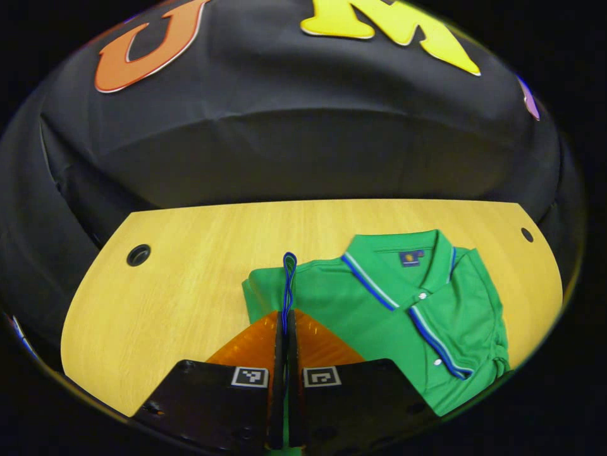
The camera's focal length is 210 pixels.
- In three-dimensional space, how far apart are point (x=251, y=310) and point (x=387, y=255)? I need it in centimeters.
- 18.4 cm
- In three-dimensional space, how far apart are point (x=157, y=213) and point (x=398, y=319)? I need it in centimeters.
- 45.9 cm
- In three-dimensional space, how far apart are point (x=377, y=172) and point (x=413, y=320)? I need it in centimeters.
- 25.8 cm
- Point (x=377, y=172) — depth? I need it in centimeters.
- 31.4 cm
